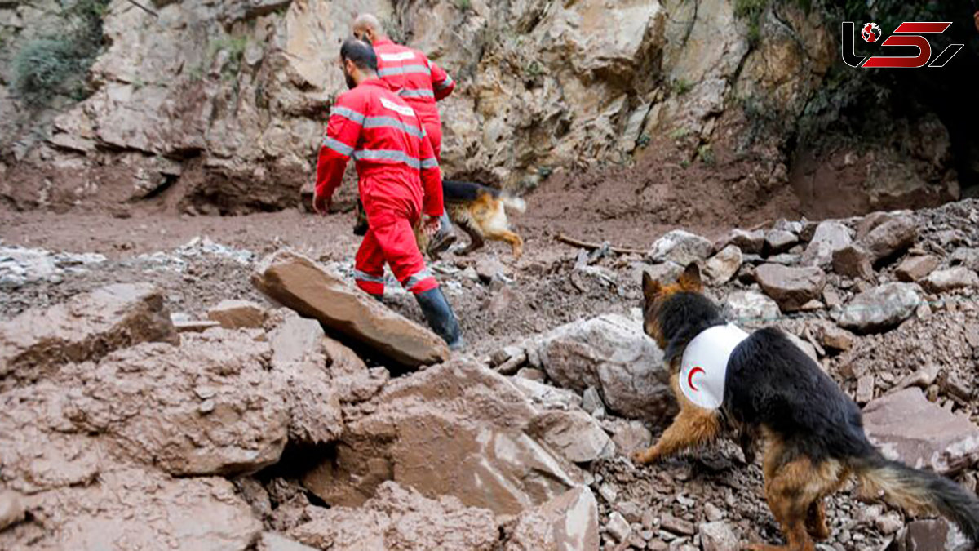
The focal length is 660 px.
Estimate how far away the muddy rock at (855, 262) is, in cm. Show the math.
Endpoints: (831, 262), (872, 263)
Actual size ≈ 31.3 cm
Size in pixels = √((872 − 831)² + (263 − 262)²) = 41 px
Depth = focal length × actual size ÷ size in pixels = 660 × 31.3 ÷ 41 = 503.9 cm
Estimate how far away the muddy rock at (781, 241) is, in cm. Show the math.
Endpoints: (764, 241), (798, 241)
Actual size ≈ 29.7 cm
Size in pixels = 798 − 764 = 34 px
Depth = focal length × actual size ÷ size in pixels = 660 × 29.7 ÷ 34 = 576.5 cm
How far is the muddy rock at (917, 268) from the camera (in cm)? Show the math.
Endpoints: (895, 269), (939, 264)
Actual size ≈ 32.8 cm
Size in pixels = √((939 − 895)² + (269 − 264)²) = 44 px
Depth = focal length × actual size ÷ size in pixels = 660 × 32.8 ÷ 44 = 492.0 cm
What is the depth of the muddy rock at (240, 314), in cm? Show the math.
Endpoints: (207, 314), (267, 314)
Actual size ≈ 33.6 cm
Size in pixels = 267 − 207 = 60 px
Depth = focal length × actual size ÷ size in pixels = 660 × 33.6 ÷ 60 = 369.6 cm
